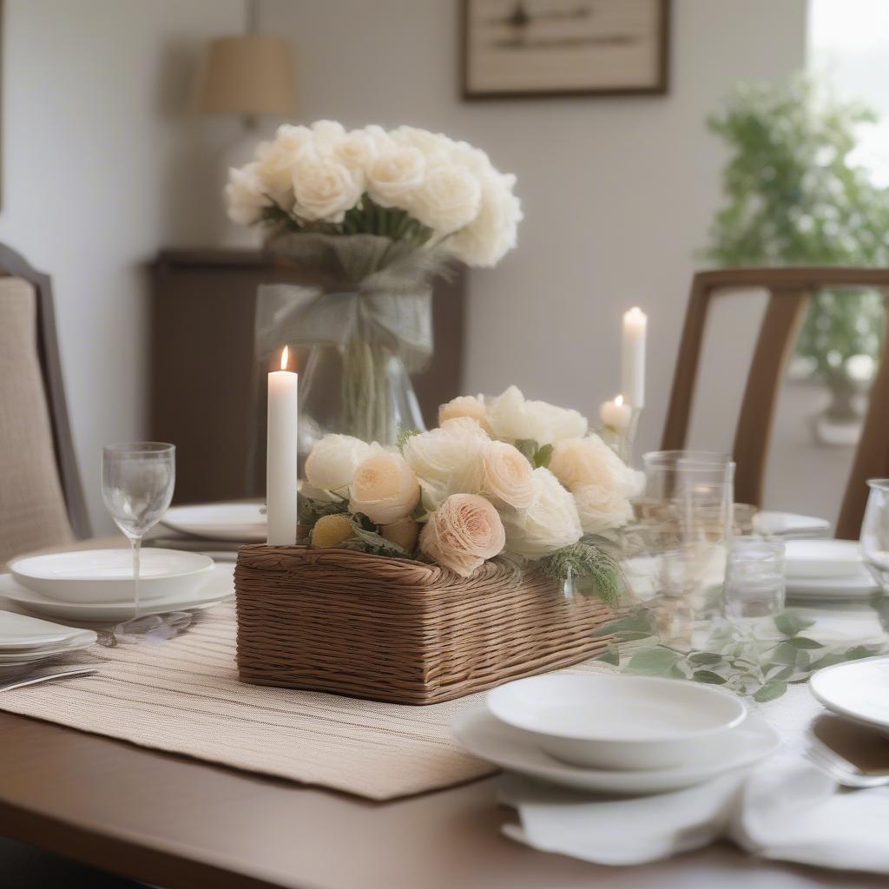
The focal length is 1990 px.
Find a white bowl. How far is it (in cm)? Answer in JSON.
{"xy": [618, 718], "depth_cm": 163.7}
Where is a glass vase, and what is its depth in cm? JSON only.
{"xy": [348, 335], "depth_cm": 246.7}
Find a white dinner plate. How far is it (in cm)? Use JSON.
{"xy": [609, 780], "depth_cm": 151.2}
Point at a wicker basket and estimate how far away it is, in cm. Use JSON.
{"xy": [400, 624], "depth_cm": 178.1}
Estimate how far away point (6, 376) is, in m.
2.872
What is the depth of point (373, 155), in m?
2.444
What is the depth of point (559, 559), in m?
1.911
